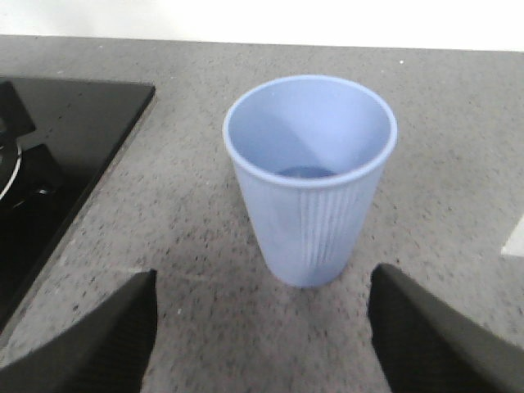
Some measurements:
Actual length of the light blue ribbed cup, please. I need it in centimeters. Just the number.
10.5
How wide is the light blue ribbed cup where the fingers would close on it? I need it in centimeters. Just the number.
7.4
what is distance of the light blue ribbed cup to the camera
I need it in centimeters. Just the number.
16.7
